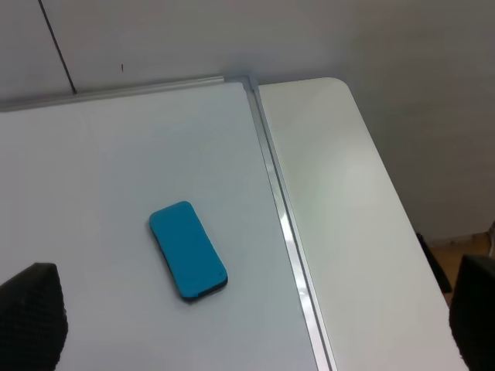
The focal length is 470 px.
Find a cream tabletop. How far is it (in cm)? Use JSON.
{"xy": [348, 216], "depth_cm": 54.7}
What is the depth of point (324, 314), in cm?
47.6
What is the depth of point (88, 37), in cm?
59.5
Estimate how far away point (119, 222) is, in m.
0.55
